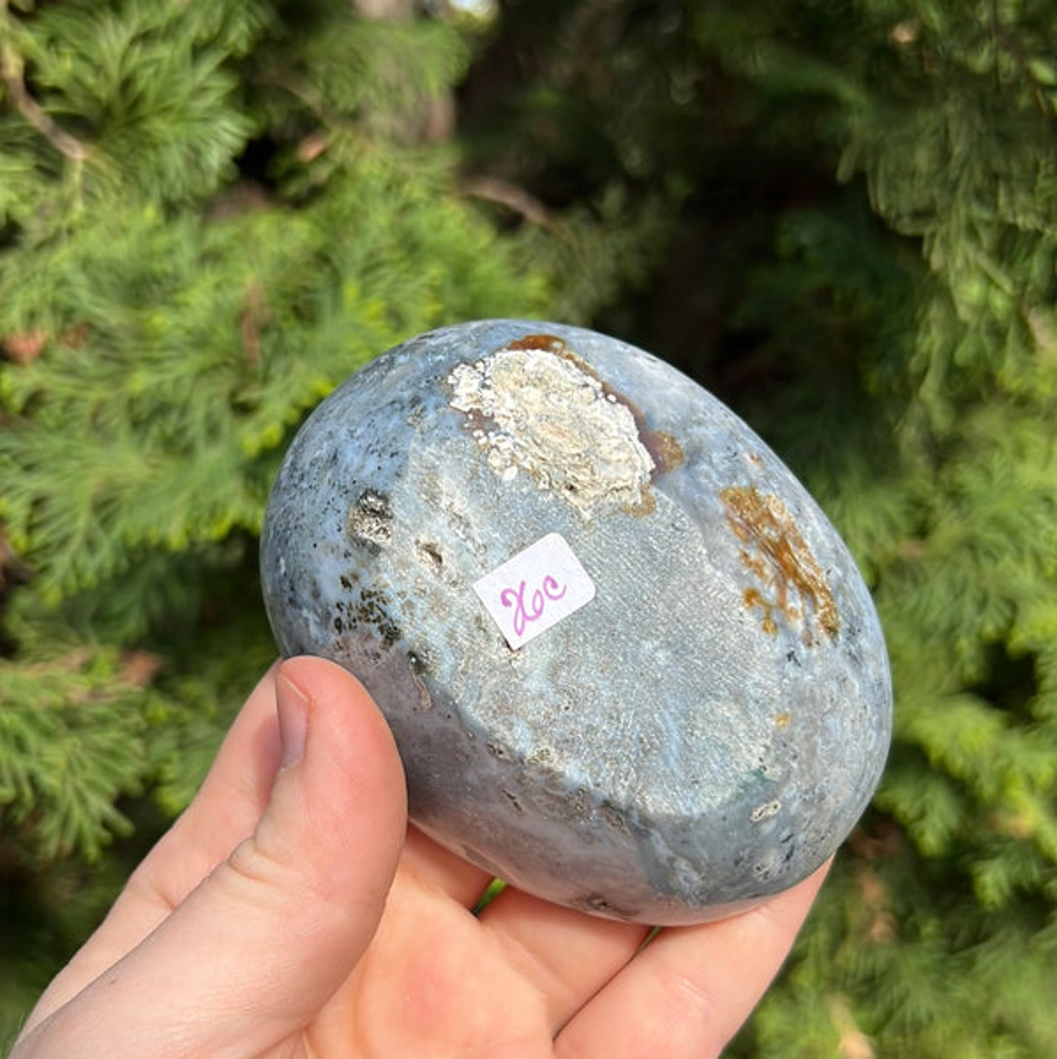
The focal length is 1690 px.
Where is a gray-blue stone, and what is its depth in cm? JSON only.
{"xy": [622, 680], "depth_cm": 24.5}
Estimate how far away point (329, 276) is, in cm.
33.5
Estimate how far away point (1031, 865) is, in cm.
35.1
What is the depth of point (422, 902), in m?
0.290
